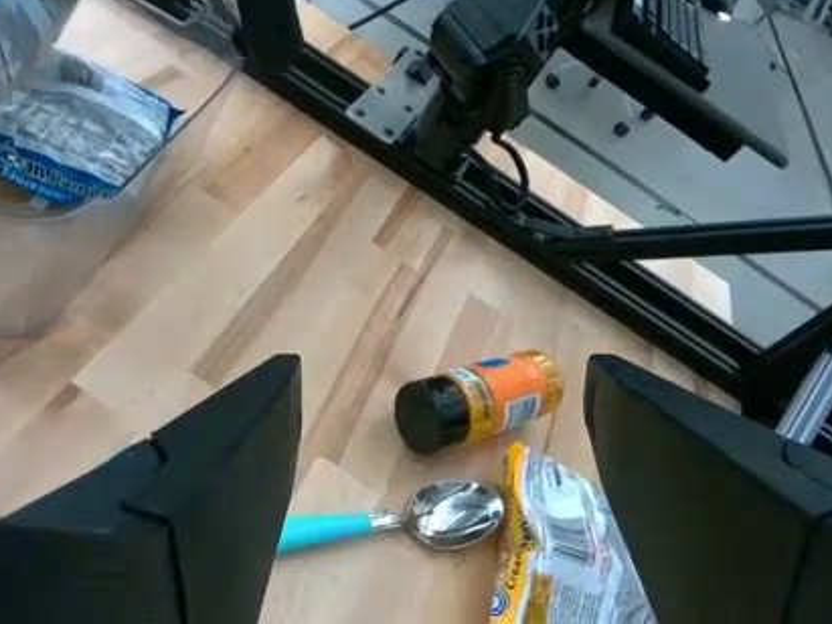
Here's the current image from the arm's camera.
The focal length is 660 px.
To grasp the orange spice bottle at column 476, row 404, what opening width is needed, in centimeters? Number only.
4.5
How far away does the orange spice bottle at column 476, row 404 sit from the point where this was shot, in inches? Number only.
15.4
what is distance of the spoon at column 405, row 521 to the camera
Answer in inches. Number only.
14.4
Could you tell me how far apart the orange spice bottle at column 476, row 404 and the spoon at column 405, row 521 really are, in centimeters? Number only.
7.8
